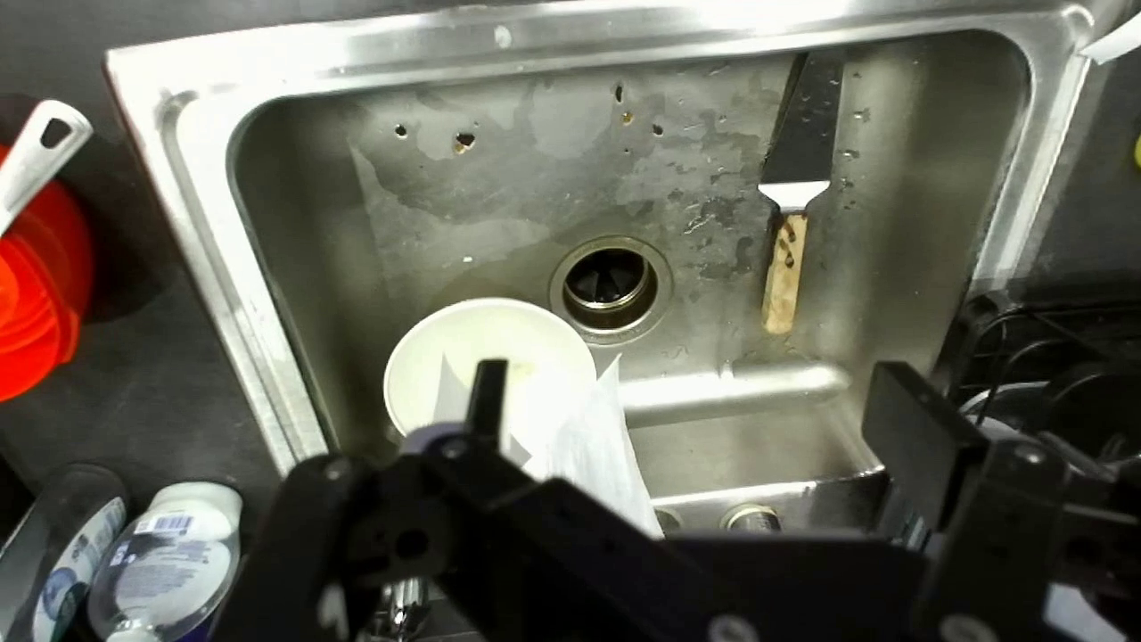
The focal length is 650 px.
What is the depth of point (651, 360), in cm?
64.0
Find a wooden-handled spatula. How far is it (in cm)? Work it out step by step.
Location: (784, 268)
Endpoints: (761, 182), (815, 197)
Apparent size = sqrt((815 - 761)**2 + (197 - 182)**2) = 56 px
Actual size ~ 4.8 cm
Depth = focal length * actual size / apparent size = 650 * 4.8 / 56 = 55.7 cm
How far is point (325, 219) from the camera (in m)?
0.506
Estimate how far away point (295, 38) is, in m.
0.329
